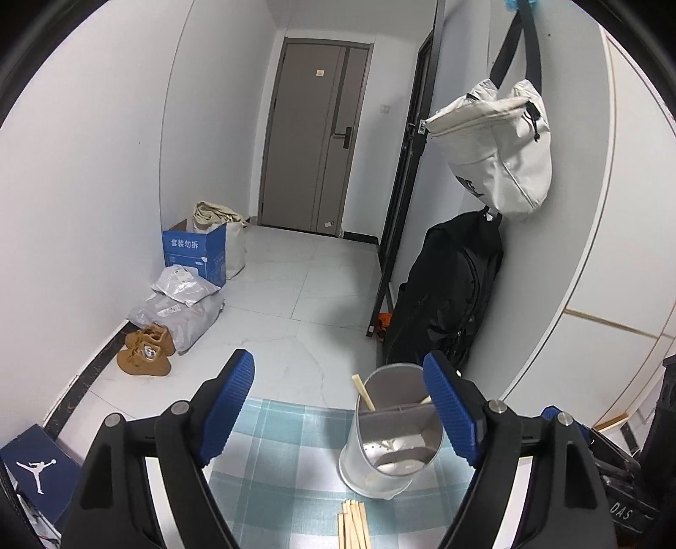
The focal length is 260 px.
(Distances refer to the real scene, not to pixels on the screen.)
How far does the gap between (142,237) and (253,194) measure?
1559 millimetres

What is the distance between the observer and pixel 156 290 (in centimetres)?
107.1

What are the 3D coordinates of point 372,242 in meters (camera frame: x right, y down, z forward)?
(0.341, -0.461, 2.541)

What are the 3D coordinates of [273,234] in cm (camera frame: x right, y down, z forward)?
(-59.9, -50.7, 233.7)

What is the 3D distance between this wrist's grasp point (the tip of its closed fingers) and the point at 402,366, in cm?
18.5

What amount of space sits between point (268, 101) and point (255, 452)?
2.57 metres

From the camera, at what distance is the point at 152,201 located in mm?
954

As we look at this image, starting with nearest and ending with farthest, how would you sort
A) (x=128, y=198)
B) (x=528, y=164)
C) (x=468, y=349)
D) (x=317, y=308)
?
(x=528, y=164), (x=468, y=349), (x=128, y=198), (x=317, y=308)

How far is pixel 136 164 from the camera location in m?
0.77

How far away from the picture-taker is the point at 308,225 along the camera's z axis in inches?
99.70

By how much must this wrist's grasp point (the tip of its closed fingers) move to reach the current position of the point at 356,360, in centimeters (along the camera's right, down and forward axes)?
(8.3, 28.4, 98.9)

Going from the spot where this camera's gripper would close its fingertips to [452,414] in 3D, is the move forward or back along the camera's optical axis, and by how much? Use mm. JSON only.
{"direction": "back", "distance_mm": 56}

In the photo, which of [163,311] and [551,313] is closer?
[551,313]

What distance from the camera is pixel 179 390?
0.78 metres

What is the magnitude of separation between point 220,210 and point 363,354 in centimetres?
113.1

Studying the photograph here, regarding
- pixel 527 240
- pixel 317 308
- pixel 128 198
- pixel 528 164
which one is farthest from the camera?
pixel 317 308

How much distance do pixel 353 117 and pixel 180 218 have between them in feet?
5.60

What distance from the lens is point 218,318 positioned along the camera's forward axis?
1.19 meters

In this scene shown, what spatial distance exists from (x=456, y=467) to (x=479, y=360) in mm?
265

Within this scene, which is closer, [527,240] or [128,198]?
[527,240]

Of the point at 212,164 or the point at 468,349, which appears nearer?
the point at 468,349

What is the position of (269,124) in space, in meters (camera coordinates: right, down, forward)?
(-0.635, -1.540, 2.030)

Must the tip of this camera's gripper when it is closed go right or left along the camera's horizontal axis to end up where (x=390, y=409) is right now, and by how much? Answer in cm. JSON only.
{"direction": "right", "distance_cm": 6.0}

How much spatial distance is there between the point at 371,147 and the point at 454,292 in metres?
2.09

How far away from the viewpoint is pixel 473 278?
448 mm

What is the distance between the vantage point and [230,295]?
54.26 inches

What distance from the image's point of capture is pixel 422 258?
2.004 feet
